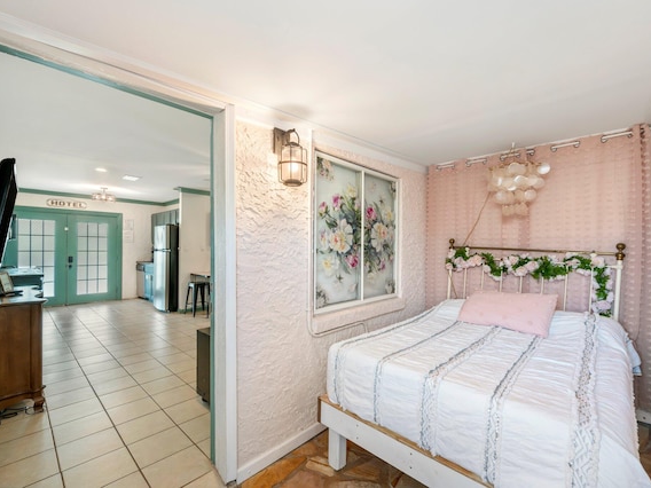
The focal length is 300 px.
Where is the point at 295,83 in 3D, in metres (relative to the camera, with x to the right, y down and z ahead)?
(-0.17, -0.90, 1.70)

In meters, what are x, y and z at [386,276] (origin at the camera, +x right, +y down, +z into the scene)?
(0.64, 0.34, 3.09)

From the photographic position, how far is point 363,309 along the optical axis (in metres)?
2.69

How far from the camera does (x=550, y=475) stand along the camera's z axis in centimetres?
110

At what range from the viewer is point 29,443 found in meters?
2.18

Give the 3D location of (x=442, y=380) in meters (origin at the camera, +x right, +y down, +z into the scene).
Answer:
(0.57, 0.67, 1.44)

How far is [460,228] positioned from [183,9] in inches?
115

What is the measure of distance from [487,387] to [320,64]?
176 cm

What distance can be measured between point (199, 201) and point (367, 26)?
5.57 metres

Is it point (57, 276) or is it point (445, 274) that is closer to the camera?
point (445, 274)

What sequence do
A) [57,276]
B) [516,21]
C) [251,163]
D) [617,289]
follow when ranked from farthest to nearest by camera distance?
[57,276], [617,289], [251,163], [516,21]

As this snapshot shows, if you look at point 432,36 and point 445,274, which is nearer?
point 432,36

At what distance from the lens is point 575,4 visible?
1.09 meters

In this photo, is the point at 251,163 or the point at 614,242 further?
the point at 614,242

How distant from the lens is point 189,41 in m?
1.37

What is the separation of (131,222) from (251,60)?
7314 millimetres

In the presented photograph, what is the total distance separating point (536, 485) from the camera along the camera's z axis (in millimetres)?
1122

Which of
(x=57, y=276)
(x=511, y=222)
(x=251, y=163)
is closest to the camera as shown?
(x=251, y=163)

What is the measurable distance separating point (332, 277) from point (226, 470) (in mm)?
1457

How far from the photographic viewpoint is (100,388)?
2.96m

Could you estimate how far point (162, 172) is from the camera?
453 cm

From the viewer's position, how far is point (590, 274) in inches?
94.5

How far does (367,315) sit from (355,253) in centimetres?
57
